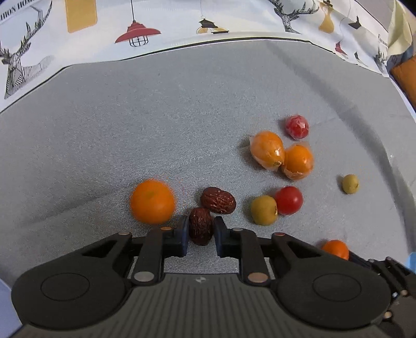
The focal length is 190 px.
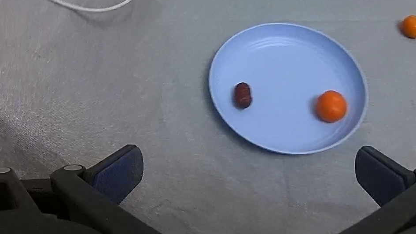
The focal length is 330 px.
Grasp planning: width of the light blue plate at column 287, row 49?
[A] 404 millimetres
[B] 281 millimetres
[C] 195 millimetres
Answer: C
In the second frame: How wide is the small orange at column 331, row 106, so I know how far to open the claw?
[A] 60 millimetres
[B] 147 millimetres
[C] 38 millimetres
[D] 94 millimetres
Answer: C
